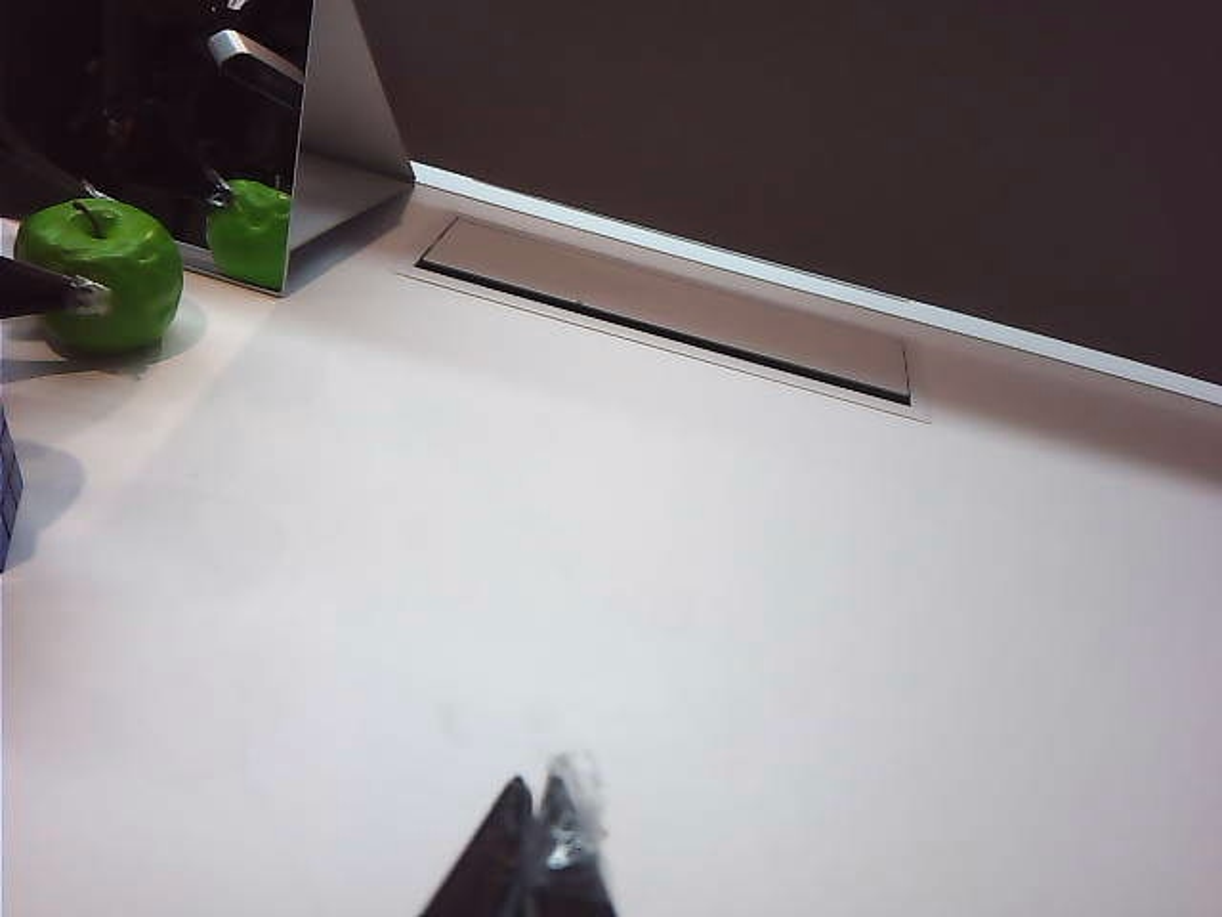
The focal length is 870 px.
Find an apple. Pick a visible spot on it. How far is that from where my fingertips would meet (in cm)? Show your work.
Where the fingertips would meet: pixel (541, 793), depth ≈ 9.6 cm
Apple: pixel (100, 239), depth ≈ 45.4 cm
Ahead = object depth − fingertip depth = 45.4 − 9.6 = 35.8 cm
Right of the fingertips ≈ -26.3 cm
Down from the fingertips ≈ -15.0 cm
Straight-line distance = √(ahead² + right² + down²) = √(35.8² + (-26.3)² + (-15.0)²) = 46.9 cm
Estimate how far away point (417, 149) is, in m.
0.722
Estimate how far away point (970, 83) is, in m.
0.610
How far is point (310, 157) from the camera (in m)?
0.689
